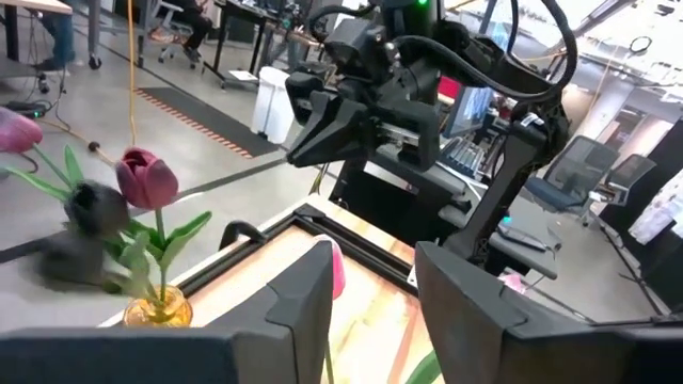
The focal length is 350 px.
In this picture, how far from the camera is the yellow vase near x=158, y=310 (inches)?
15.1
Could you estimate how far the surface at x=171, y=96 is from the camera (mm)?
3402
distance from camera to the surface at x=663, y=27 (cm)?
399.0
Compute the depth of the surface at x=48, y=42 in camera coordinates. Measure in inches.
114.2
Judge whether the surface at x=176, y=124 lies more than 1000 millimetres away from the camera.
yes
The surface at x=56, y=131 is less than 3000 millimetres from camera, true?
yes
